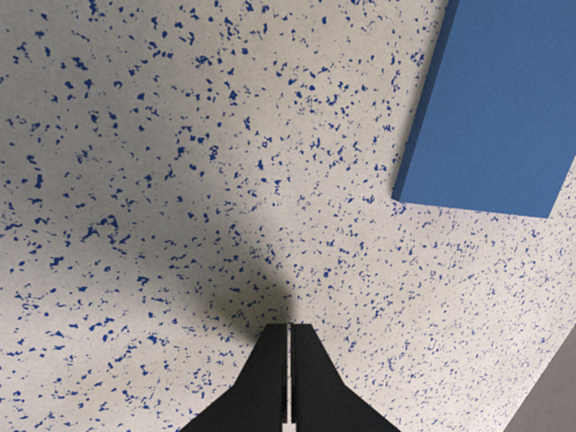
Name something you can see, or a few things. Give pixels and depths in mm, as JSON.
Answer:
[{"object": "tile", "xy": [495, 110], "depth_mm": 103}]

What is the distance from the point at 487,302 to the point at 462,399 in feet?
0.19

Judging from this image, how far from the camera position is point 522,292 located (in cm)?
15.5

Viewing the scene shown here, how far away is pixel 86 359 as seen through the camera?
0.08 meters

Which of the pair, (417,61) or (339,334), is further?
(339,334)

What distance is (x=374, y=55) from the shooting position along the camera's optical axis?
0.09 metres

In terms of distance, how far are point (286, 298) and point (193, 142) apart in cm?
5.4

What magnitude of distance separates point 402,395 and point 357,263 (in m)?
0.08

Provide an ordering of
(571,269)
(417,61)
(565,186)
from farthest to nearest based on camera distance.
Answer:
(571,269) > (565,186) > (417,61)

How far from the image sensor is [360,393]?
131mm

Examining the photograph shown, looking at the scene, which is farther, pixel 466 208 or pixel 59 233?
pixel 466 208

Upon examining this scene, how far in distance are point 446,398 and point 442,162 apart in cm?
12.5

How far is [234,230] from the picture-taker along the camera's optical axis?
8.6cm

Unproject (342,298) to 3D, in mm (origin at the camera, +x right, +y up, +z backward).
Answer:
(18, -28, -110)

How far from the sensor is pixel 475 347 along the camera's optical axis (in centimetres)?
15.5

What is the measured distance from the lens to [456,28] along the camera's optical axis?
0.288ft

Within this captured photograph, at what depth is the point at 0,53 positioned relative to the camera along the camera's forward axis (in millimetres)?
57

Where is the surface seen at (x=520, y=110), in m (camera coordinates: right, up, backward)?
(0.077, 0.035, -0.108)
